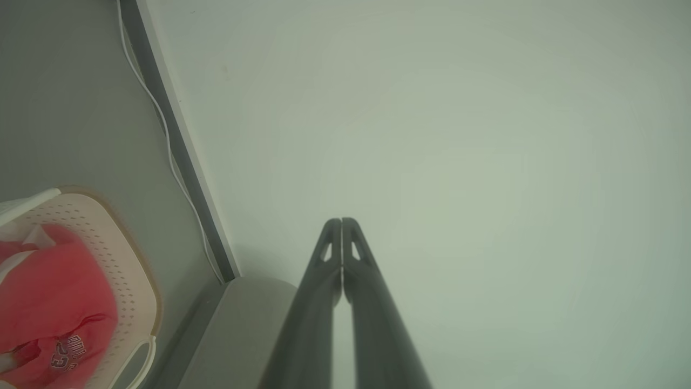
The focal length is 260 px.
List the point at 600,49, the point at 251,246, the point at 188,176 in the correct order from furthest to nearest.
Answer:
1. the point at 251,246
2. the point at 188,176
3. the point at 600,49

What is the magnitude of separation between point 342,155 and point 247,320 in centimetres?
50.9

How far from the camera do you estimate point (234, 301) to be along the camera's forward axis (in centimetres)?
75.0

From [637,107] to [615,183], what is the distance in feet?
0.682

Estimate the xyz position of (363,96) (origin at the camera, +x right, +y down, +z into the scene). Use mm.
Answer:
(41, -267, 651)

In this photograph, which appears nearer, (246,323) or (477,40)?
(477,40)

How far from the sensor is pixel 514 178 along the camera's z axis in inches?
28.64

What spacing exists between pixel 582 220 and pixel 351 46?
0.829m

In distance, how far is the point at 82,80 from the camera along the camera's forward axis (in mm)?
479

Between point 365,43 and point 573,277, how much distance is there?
0.993 m

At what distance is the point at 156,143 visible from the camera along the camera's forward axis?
0.677 meters

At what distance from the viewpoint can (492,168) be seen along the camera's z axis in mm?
718

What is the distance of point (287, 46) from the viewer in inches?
23.86

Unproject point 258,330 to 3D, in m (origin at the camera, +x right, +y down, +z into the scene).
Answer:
(-0.223, 0.320, 0.662)

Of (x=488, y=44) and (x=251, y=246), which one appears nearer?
(x=488, y=44)

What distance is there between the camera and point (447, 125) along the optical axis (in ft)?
2.208

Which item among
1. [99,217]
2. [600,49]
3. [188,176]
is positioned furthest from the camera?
[188,176]

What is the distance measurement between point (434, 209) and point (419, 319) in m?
0.493

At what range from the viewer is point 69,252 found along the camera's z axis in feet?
1.181

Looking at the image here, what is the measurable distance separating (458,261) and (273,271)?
64.3 centimetres

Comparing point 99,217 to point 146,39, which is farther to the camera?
point 146,39

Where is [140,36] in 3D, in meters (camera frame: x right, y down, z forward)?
(-0.489, -0.399, 0.596)

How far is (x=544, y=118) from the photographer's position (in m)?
0.649
